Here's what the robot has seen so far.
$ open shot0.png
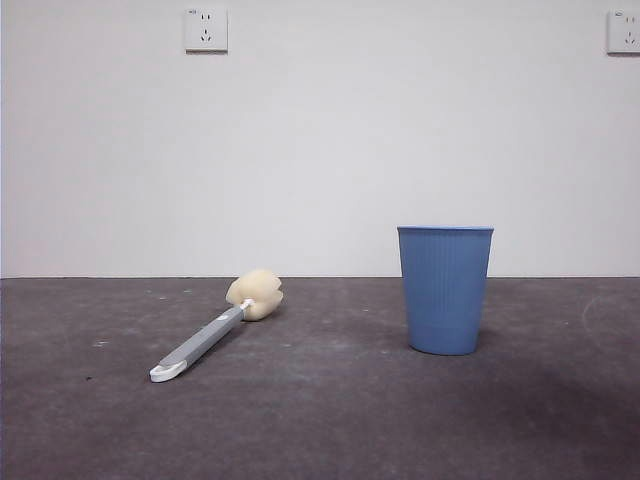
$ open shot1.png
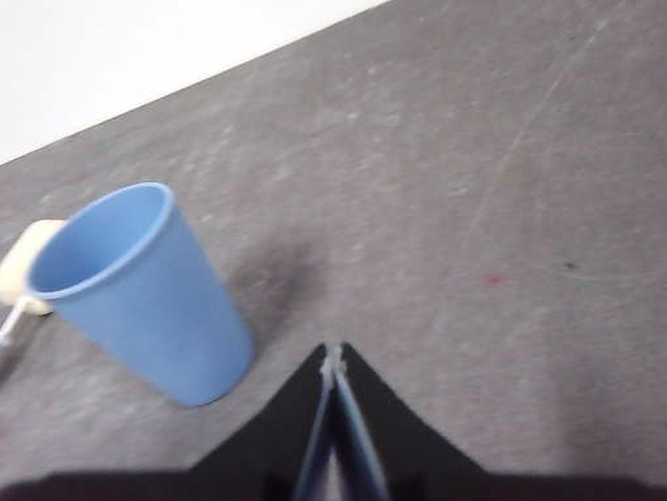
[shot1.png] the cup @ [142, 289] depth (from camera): 0.27 meters
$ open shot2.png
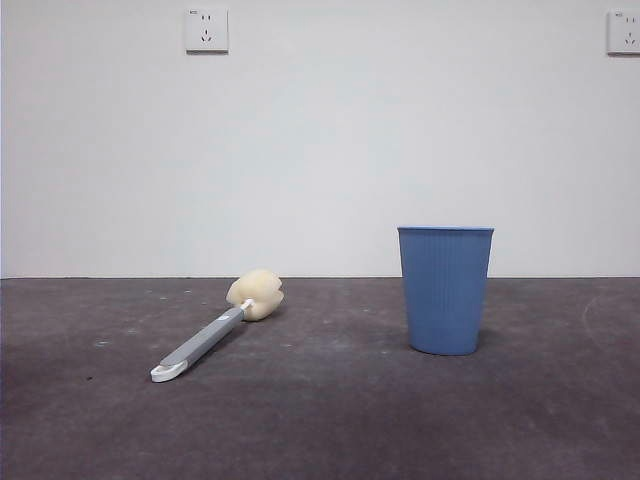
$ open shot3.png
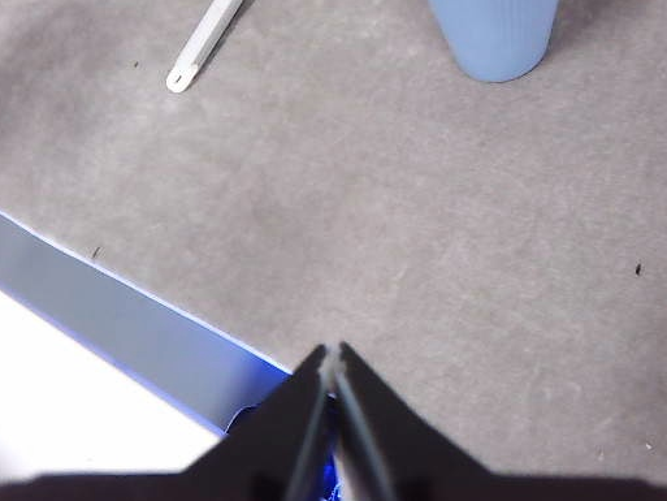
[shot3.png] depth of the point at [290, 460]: 0.08 meters
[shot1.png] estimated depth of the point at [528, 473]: 0.23 meters
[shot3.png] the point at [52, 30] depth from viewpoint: 0.52 meters
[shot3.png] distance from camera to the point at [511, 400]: 0.30 meters
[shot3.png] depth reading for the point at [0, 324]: 0.43 meters
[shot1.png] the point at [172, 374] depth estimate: 0.31 meters
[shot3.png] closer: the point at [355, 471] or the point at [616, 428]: The point at [355, 471]
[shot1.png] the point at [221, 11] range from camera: 0.74 meters
